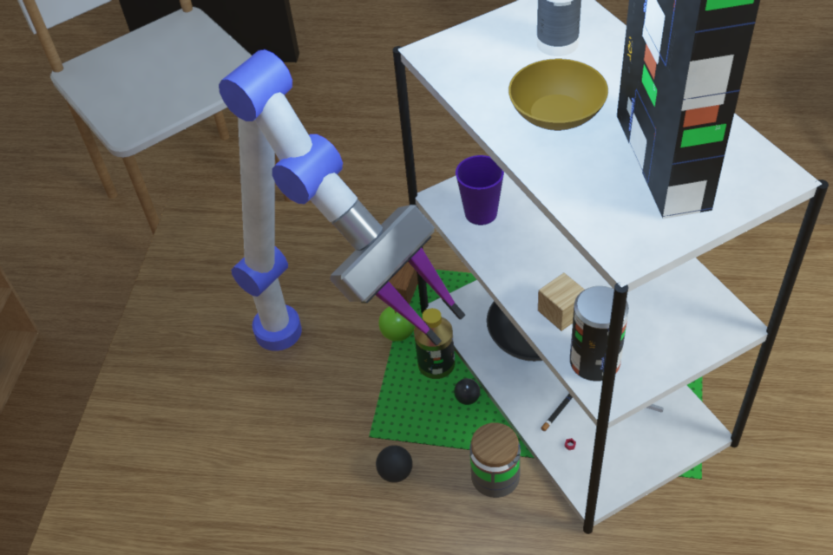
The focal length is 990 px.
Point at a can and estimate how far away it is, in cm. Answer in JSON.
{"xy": [593, 332], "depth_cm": 119.8}
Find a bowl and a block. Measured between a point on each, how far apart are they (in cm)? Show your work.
Bowl: pixel (558, 93), depth ≈ 122.4 cm
Block: pixel (559, 300), depth ≈ 130.9 cm
Gap across the image ≈ 25.8 cm
Depth gap = 130.9 − 122.4 = 8.5 cm
Straight-line distance = √(gap across the image² + depth gap²) = √(25.8² + 8.5²) = 27.2 cm
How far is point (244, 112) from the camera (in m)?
1.23
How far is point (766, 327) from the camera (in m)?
1.32
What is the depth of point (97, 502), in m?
1.55
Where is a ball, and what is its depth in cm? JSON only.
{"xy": [467, 391], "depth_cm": 158.0}
